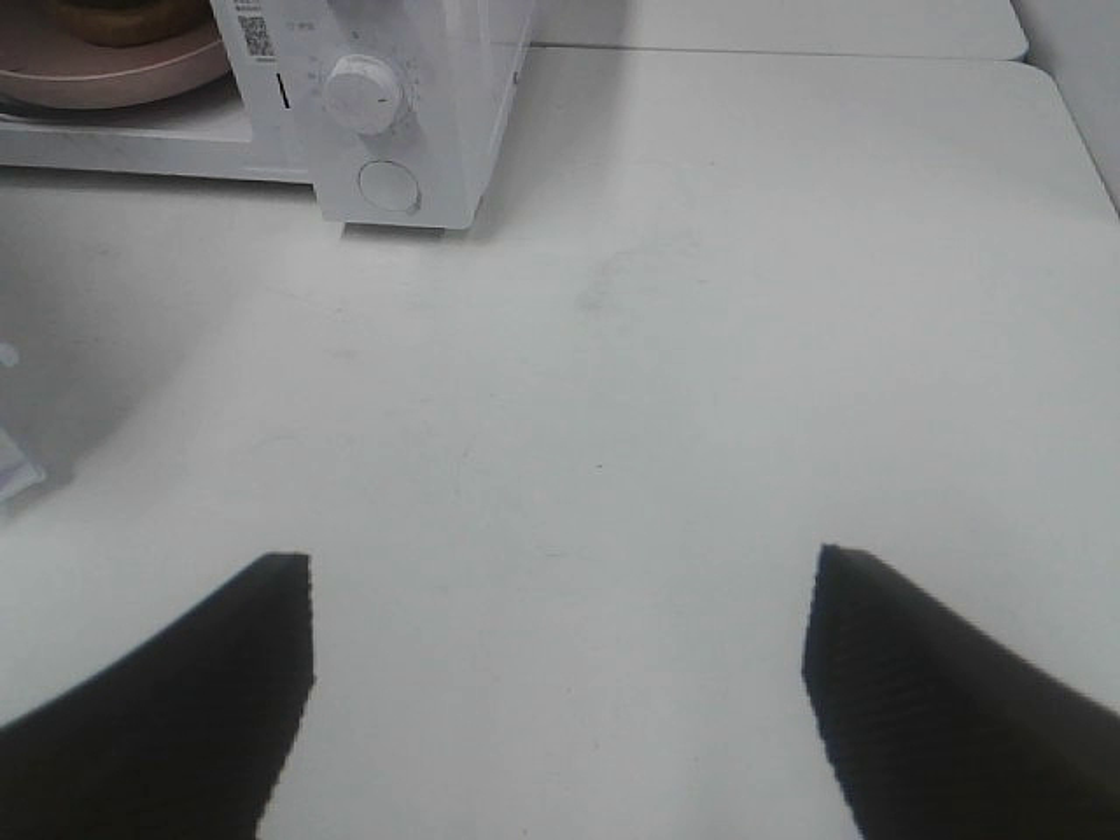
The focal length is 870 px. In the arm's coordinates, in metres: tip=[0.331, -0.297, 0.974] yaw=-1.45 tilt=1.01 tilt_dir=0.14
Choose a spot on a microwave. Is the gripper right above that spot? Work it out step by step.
Microwave: pixel (412, 104)
Where the gripper would land: below the picture
Offset right in the picture ≈ -0.076 m
Offset up in the picture ≈ 0.349 m
Picture right, in the arm's axes = (cos(yaw), sin(yaw)) = (cos(-1.45), sin(-1.45)) = (0.121, -0.993)
Picture up, in the arm's axes = (-sin(yaw), cos(yaw)) = (0.993, 0.121)
Move = offset right × picture right + offset up × picture up = -0.076 × (0.121, -0.993) + 0.349 × (0.993, 0.121) = (0.337, 0.118) m
Goal = tip + move = (0.331, -0.297) + (0.337, 0.118) = (0.668, -0.179) m
Length of the move = √(0.337² + 0.118²) = 0.357 m
Lined up (within 0.02 m)? 0.357 ≥ 0.02, so no
